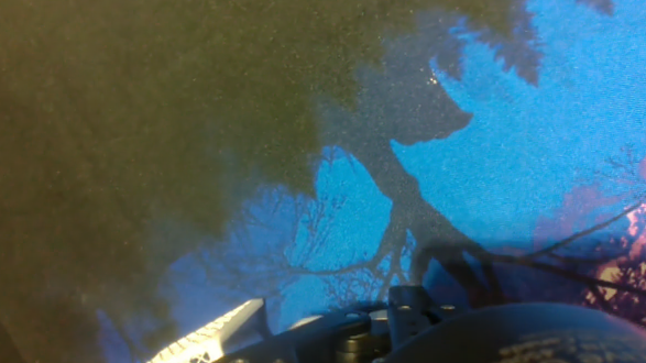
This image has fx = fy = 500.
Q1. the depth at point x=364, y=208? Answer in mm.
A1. ~223 millimetres

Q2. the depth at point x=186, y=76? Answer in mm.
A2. ~238 millimetres

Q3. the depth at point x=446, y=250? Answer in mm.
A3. ~217 millimetres

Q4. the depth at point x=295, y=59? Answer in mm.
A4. ~227 millimetres

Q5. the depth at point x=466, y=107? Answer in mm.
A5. ~213 millimetres

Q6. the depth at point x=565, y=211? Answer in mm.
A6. ~207 millimetres

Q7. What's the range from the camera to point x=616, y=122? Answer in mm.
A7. ~202 millimetres

